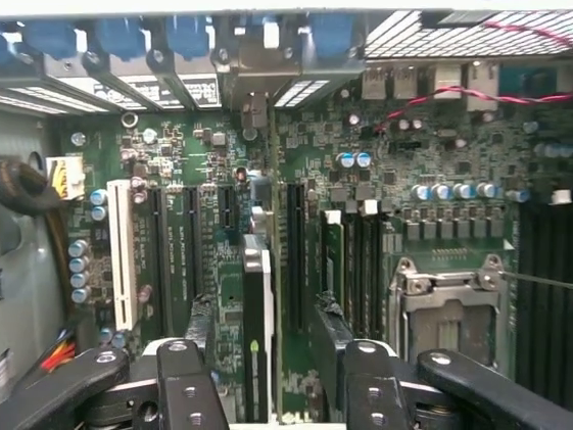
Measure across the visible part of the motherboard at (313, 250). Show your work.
Real size ~ 27.0 cm
Edges: (75, 286), (516, 221)
Size in the image = sqrt((516 - 75)**2 + (286 - 221)**2) = 446 px
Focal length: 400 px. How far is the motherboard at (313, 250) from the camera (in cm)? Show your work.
Distance = focal length * real size / size in the image = 400 * 27.0 / 446 = 24.2 cm
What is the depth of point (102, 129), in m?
0.234
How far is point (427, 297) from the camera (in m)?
0.243
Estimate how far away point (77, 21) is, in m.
0.118
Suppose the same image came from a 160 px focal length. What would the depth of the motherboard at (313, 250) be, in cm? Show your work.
Distance = focal length * real size / size in the image = 160 * 27.0 / 446 = 9.7 cm
